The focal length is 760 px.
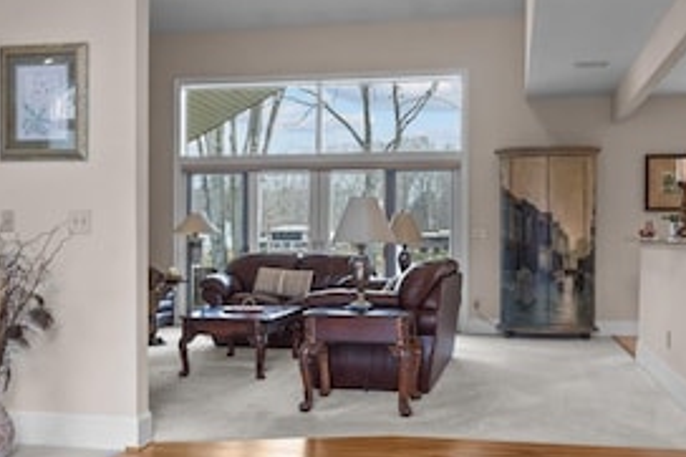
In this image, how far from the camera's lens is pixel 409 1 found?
28.8 feet

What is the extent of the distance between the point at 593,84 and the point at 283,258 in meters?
3.87

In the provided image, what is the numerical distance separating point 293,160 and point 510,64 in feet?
9.22

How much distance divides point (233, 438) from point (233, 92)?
21.2ft

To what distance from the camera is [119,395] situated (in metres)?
3.79

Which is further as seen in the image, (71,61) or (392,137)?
(392,137)

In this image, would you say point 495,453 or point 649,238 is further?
point 649,238

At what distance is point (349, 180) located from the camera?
30.7ft

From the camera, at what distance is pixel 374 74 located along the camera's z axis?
924 cm

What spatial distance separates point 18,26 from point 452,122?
6026 mm

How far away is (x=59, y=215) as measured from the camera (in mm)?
3882

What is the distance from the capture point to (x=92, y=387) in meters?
3.83

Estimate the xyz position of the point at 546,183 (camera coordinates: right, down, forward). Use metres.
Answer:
(2.26, -0.49, 8.50)

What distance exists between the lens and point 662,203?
862 cm

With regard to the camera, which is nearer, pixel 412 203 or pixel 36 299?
pixel 36 299

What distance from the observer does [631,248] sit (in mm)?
8727

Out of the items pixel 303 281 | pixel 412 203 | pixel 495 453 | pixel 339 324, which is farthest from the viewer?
pixel 412 203

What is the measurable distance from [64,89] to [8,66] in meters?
0.35

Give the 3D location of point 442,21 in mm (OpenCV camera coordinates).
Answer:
(1176, -2425, 9118)

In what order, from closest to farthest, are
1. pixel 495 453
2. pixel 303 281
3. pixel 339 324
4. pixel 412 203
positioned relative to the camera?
pixel 495 453 < pixel 339 324 < pixel 303 281 < pixel 412 203

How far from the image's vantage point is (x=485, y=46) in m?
9.03

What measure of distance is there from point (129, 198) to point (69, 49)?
0.82 m

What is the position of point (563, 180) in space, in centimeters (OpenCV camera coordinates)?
(244, -52, 846)
